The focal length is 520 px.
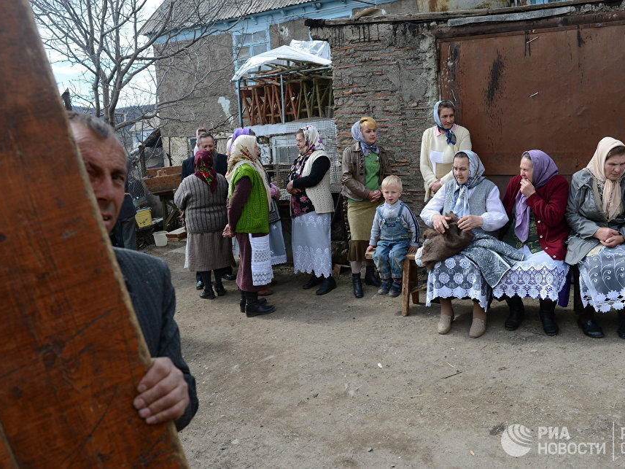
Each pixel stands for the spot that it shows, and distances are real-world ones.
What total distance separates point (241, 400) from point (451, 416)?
160cm

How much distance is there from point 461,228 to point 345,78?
2796 millimetres

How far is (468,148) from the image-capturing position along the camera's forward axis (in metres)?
5.85

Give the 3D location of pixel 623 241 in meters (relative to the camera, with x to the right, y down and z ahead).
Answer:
(2.69, 0.06, 4.43)

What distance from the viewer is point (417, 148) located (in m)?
6.30

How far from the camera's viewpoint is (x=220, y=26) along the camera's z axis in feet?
49.3

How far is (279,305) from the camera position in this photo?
20.6ft

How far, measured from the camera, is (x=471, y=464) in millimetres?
2941

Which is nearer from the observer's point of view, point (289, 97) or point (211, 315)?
point (211, 315)

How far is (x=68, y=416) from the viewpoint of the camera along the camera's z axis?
0.84 metres

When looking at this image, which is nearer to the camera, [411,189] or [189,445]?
[189,445]

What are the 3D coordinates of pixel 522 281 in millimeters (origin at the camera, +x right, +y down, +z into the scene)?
(1886, 419, 4629)

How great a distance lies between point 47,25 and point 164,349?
23.8ft

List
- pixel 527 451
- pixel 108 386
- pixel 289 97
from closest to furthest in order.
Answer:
pixel 108 386
pixel 527 451
pixel 289 97

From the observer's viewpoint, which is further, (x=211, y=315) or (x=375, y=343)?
(x=211, y=315)

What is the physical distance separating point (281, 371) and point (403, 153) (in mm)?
3234

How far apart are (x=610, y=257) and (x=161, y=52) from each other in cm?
688

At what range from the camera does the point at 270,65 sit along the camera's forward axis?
11477mm

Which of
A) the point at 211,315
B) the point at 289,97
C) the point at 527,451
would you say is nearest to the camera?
the point at 527,451

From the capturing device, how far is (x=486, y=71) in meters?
5.90

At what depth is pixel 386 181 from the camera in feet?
19.0

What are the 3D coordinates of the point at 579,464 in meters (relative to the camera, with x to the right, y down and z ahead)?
(1.48, 1.27, 2.84)

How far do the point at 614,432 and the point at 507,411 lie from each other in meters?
0.62
